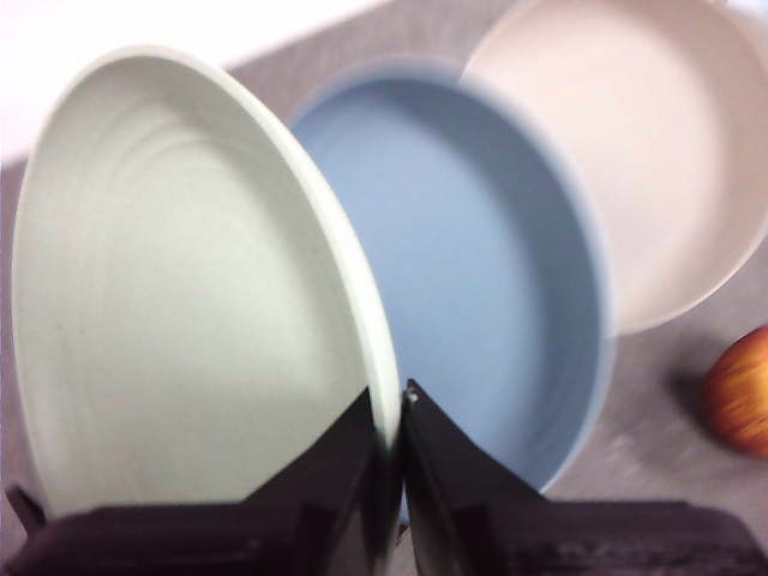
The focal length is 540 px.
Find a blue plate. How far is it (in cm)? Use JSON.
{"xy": [480, 275], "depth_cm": 23.3}
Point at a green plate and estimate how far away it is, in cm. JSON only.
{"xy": [180, 288], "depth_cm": 18.2}
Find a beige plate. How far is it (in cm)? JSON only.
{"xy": [635, 156], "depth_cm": 32.4}
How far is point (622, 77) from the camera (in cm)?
32.7
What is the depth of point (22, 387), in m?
0.222
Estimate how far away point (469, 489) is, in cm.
8.2
